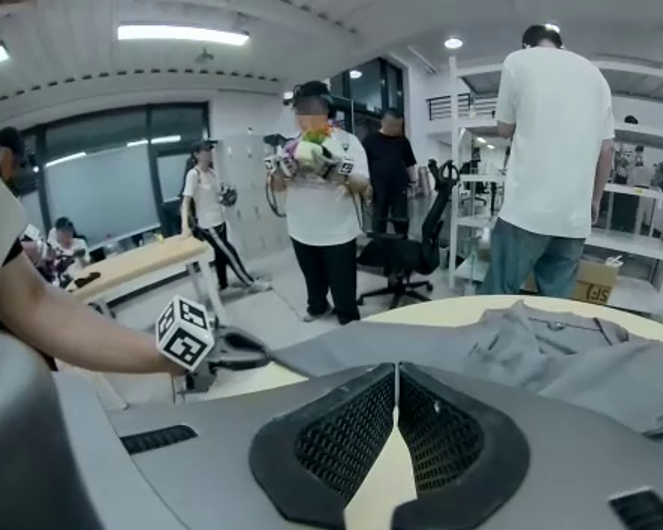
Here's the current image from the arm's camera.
**Question:** From the camera, how far is point (219,98)? In centimetres, please. Round it. Don't use digits.
**Answer:** two hundred ninety-seven centimetres

**Question:** What's the distance to point (578,246) from the camera position? In centimetres, please. Round it. Don't use digits.
**Answer:** fifty-nine centimetres

**Question:** Please report the distance between the lens and point (406,330). In centimetres, please. Round it. Don't use digits.
**Answer:** forty centimetres

**Question:** Of the two, point (383,255) and point (563,232), which is closest to the camera?
**Answer:** point (563,232)

**Question:** Which object, point (210,283) or point (265,150), has more distance to the camera?
**Answer:** point (265,150)

**Question:** Distance, point (578,246) to point (406,330)? In centimetres, please. Round it. Don't use digits.
**Answer:** ninety-three centimetres

**Question:** How far is it from point (563,232) over to point (265,150)? In centimetres, please. Round it. Don't use digits.
**Answer:** three hundred sixty centimetres

